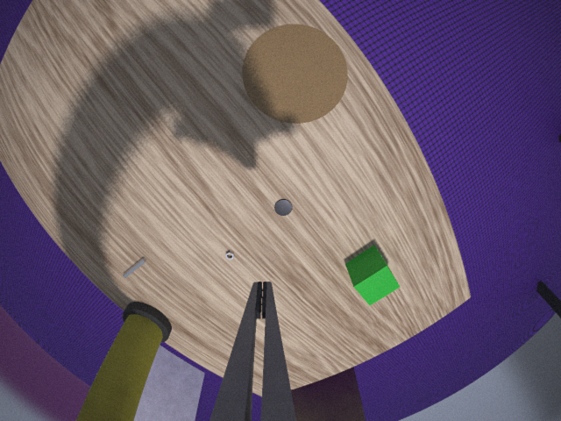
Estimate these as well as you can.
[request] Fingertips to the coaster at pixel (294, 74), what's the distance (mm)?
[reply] Something like 188 mm.
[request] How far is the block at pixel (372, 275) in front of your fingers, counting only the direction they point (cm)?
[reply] 9.3 cm.
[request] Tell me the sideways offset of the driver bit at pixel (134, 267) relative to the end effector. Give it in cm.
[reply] For the driver bit at pixel (134, 267): 19.4 cm left.
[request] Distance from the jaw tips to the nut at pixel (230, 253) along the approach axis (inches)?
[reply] That'd be 5.3 in.
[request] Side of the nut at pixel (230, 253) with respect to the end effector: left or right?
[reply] From what I can see, left.
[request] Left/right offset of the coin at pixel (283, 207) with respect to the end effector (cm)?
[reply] That's 1.6 cm right.
